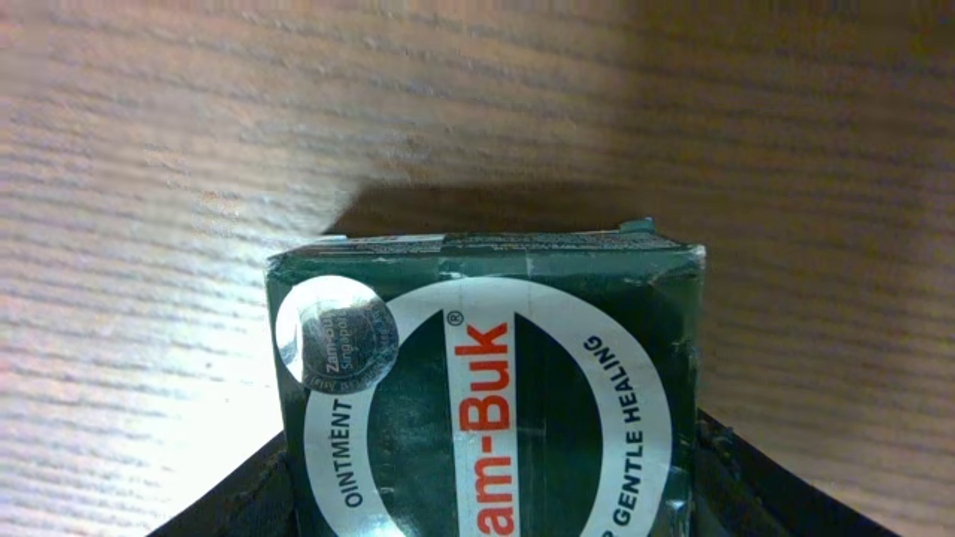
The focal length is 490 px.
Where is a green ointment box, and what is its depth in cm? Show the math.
Position in the image: (485, 351)
Edges: (278, 385), (696, 377)
Apparent span = √((696 − 278)² + (385 − 377)²) = 418 px
Physical span ≈ 5.8 cm
Depth = focal length × physical span / apparent span = 490 × 5.8 / 418 = 6.8 cm
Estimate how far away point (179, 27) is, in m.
0.084
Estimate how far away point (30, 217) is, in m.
0.090
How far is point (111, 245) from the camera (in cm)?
9.1
